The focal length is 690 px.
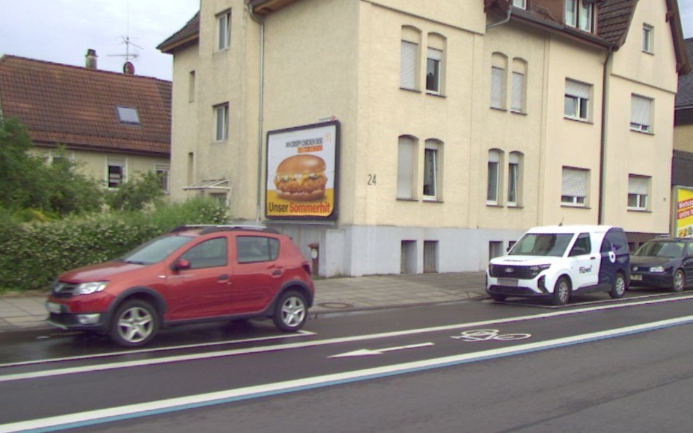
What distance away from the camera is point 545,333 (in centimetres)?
1055

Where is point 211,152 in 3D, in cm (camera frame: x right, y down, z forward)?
(-475, -218, 2414)

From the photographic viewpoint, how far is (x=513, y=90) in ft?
77.9

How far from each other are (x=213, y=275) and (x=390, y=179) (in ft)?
35.6

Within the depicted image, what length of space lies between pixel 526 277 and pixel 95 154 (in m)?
26.0

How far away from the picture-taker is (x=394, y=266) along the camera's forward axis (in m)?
20.0

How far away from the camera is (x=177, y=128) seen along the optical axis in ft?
92.4

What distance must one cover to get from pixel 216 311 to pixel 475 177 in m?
14.0

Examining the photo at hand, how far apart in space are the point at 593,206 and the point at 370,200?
11.5 m

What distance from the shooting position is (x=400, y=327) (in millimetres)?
11265

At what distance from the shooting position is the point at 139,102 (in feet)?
124

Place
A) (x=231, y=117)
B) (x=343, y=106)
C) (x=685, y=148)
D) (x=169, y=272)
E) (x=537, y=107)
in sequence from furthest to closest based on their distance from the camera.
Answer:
(x=685, y=148) > (x=537, y=107) > (x=231, y=117) > (x=343, y=106) > (x=169, y=272)

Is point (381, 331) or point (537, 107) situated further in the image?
point (537, 107)

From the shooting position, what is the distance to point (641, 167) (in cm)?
2858

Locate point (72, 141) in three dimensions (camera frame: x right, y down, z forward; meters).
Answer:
(-13.50, -3.55, 33.51)

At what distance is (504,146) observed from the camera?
23548mm

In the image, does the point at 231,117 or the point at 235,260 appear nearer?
the point at 235,260

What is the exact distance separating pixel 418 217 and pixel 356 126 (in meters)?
3.43

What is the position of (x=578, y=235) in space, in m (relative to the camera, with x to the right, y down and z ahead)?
(5.30, 0.43, 15.81)

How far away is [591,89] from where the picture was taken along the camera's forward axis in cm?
2686

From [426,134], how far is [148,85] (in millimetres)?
23198

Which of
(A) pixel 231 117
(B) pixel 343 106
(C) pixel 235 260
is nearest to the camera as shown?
(C) pixel 235 260
